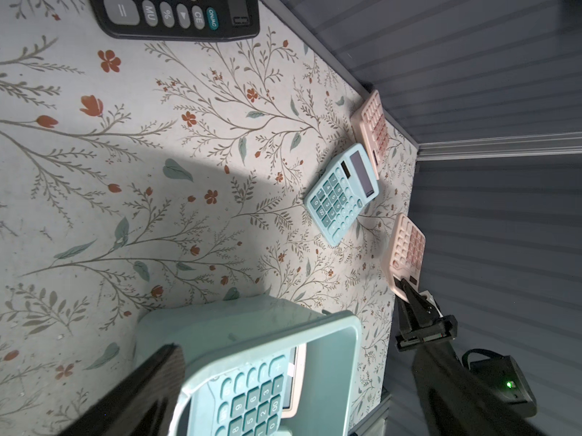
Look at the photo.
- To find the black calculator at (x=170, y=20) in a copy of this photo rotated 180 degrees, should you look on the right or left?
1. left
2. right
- 2.
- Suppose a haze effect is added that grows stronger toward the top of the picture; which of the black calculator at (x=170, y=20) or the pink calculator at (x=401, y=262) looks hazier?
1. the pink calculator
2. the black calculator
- 2.
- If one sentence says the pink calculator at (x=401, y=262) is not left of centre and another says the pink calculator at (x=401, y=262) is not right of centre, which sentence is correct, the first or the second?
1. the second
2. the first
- 2.
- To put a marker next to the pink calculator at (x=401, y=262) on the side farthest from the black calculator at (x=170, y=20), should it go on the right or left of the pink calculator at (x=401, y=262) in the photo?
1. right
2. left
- 1.
